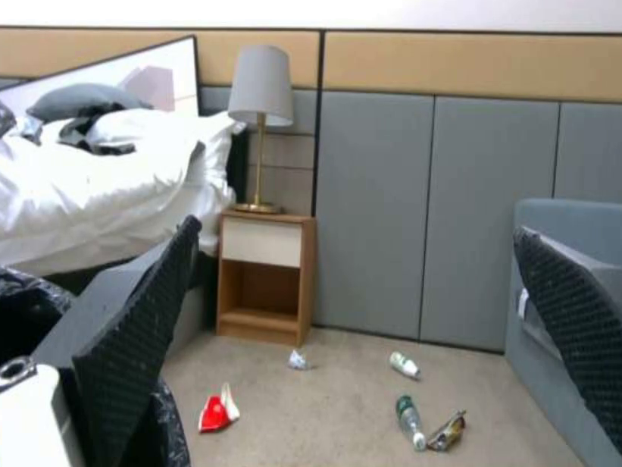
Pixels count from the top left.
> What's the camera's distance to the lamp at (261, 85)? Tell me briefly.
Roughly 163cm from the viewpoint.
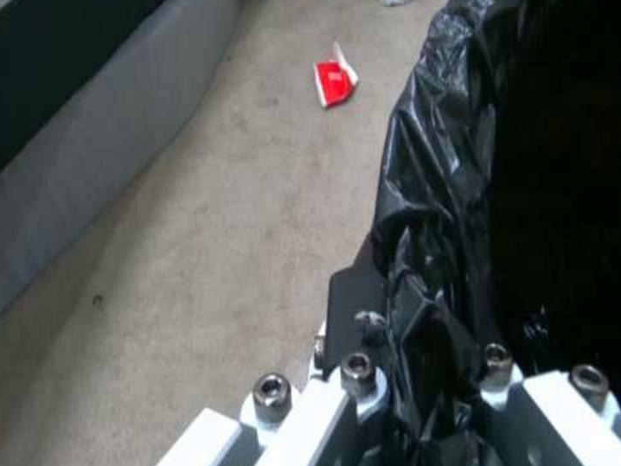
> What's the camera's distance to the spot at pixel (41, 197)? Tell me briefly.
Roughly 70cm from the viewpoint.
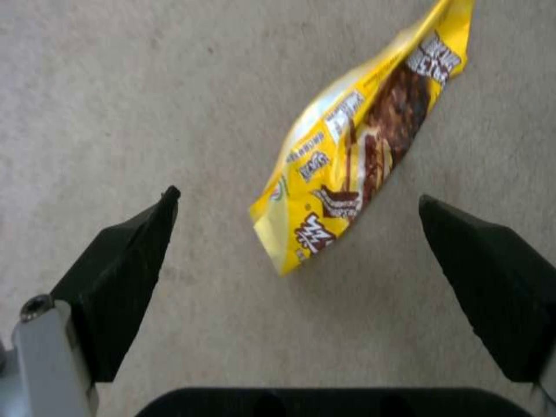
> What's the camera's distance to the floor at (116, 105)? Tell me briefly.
Roughly 24cm from the viewpoint.
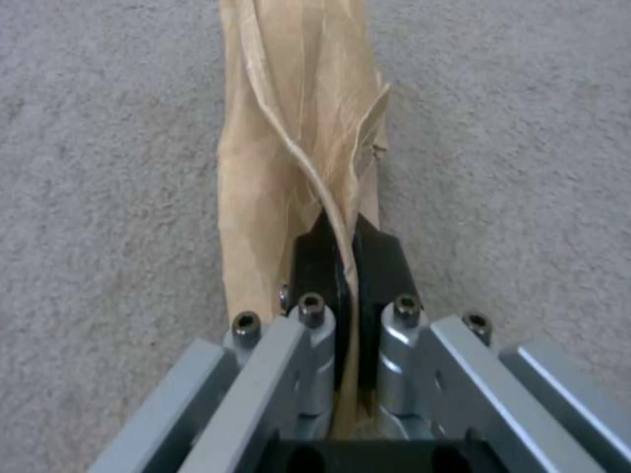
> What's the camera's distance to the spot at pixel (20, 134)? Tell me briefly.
Roughly 17cm from the viewpoint.
